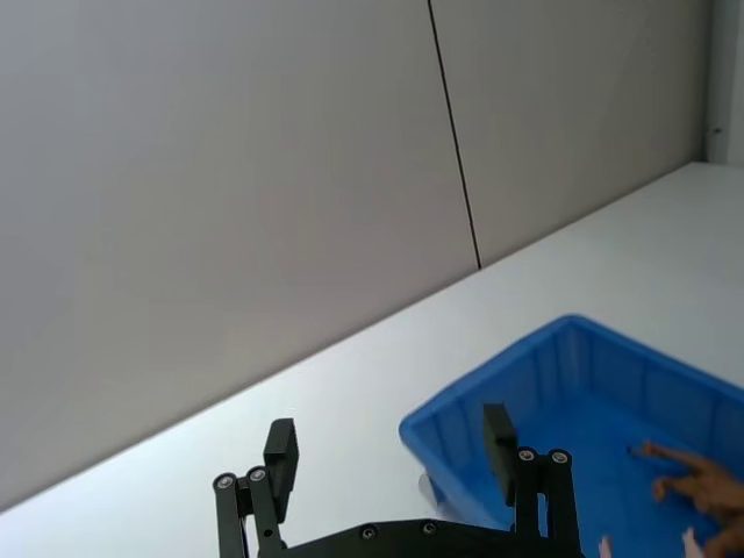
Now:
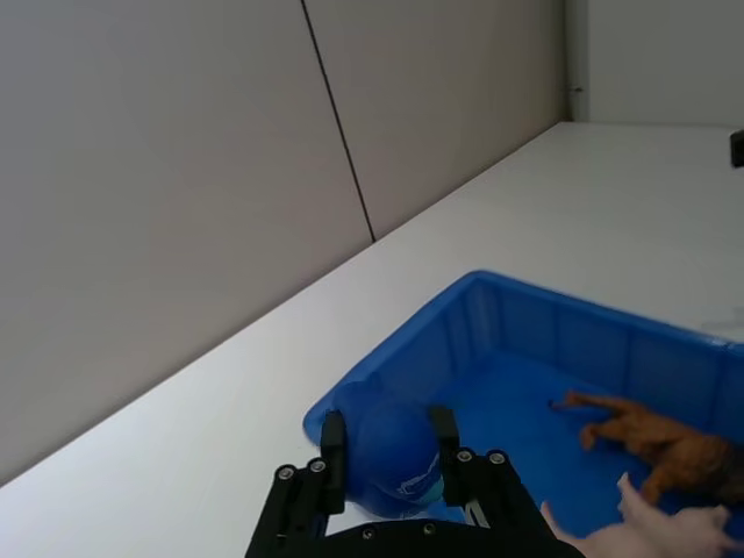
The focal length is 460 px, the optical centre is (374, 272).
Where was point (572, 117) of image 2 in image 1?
[706, 159]
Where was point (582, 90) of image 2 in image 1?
[722, 131]
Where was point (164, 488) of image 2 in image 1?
hidden
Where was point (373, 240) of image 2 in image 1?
[479, 267]
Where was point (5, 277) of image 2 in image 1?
[183, 272]
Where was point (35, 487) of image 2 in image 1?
[185, 438]
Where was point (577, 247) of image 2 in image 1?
[685, 300]
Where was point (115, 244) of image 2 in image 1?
[262, 254]
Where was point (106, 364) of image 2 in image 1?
[243, 350]
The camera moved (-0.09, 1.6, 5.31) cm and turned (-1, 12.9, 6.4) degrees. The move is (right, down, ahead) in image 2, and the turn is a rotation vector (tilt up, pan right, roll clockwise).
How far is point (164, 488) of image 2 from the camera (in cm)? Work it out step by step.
Same point in image 1: hidden, so can't triangulate
Depth ≈ 33.5 cm
